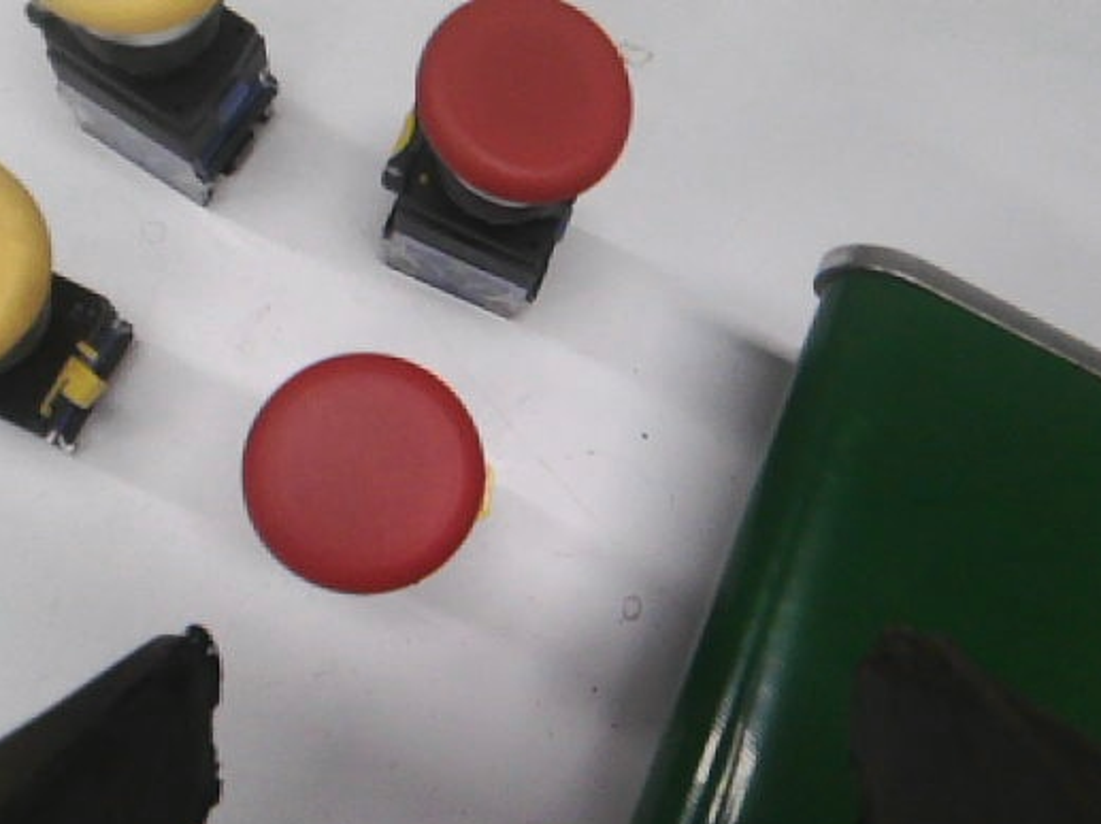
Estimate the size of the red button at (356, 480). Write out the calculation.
Real span ≈ 3.8 cm
Edges: (279, 558), (448, 389)
Span in pixels = sqrt((448 - 279)^2 + (558 - 389)^2) = 239 px
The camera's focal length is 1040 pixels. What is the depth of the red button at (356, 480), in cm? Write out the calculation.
Distance from the camera = focal length * real span / span in pixels = 1040 * 3.8 / 239 = 16.5 cm
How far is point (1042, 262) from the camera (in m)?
0.287
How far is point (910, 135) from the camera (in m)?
0.285
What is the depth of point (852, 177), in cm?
27.9
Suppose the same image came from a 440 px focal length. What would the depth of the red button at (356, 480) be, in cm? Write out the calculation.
Distance from the camera = focal length * real span / span in pixels = 440 * 3.8 / 239 = 7.0 cm
